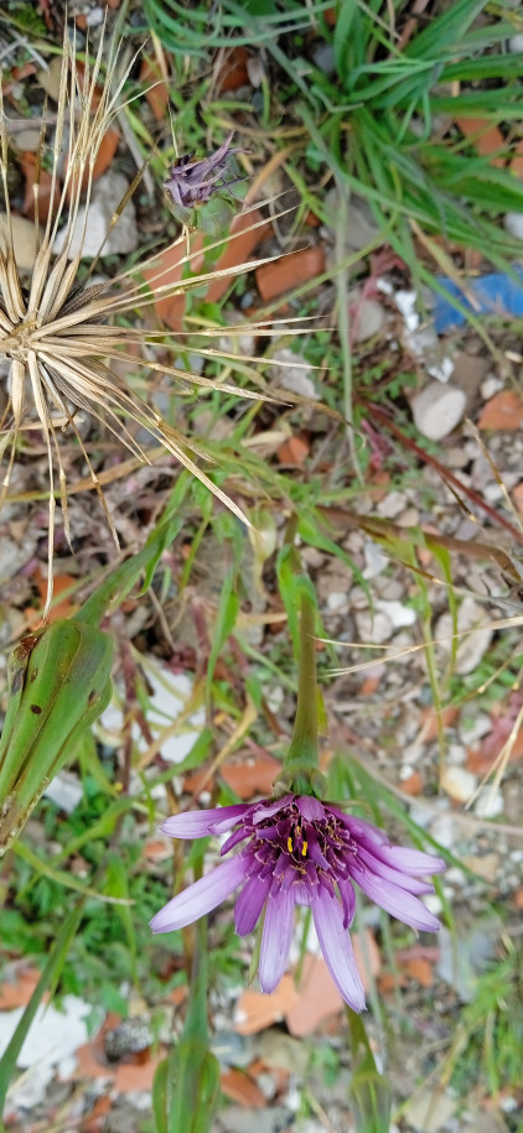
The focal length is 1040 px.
Which has the larger depth value, the white stone at (159, 715) or the flower petal at (337, 949)?
the white stone

Depth of the green stem at (305, 707) from the viewer?
It's roughly 15.7cm from the lens.

Tell me how far into the scene the point at (309, 450) sits, measured from the camera.
Roughly 24.9cm from the viewpoint.

Tell me the distance from the viewpoint to the point at (433, 349).
Roughly 24.6cm.

depth from camera for the point at (454, 29)
Its depth is about 19.8cm.

Guess how far the point at (392, 708) is from the lens.
Looks like 27.6cm.

what's the real distance the flower petal at (337, 949) to the green stem at (305, 707)
3.8cm

